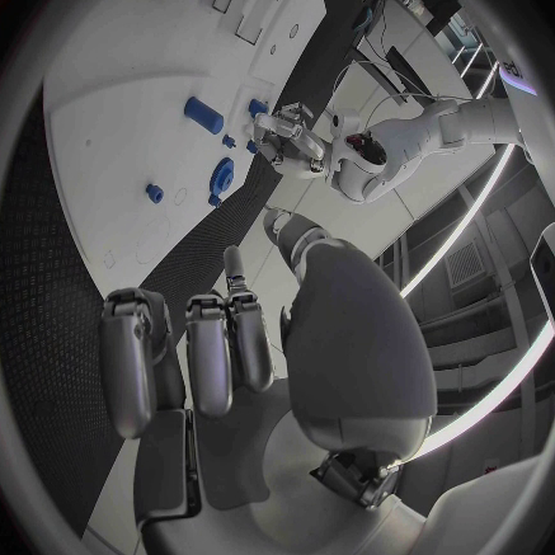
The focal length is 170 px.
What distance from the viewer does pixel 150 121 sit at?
9.5 cm

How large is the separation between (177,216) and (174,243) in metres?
0.048

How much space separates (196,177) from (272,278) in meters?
1.464

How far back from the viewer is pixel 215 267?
0.741 meters

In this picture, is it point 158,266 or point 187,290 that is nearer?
point 158,266

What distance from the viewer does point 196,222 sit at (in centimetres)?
31.5

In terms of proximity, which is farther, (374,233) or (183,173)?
(374,233)

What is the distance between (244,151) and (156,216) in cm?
23.5

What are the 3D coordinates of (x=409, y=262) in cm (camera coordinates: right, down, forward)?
(227.7, -22.1, 243.4)

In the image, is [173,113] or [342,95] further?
[342,95]

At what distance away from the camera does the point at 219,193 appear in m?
0.312

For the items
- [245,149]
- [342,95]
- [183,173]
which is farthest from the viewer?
[342,95]

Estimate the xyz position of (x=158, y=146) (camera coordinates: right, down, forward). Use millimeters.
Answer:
(-113, -99, 121)

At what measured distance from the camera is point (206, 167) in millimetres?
236

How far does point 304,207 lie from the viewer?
1666mm

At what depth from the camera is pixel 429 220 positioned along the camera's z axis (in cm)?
221.4

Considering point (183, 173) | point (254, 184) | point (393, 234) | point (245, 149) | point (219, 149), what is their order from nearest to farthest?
1. point (183, 173)
2. point (219, 149)
3. point (245, 149)
4. point (254, 184)
5. point (393, 234)

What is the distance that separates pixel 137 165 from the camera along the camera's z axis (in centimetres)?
11.0

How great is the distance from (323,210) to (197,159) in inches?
61.53

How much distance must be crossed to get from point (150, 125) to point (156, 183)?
0.062 m

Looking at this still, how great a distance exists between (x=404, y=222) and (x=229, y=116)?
1717mm

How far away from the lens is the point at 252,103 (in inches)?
8.68

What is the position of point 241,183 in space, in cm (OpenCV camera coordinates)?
(-10.1, -21.2, 45.2)
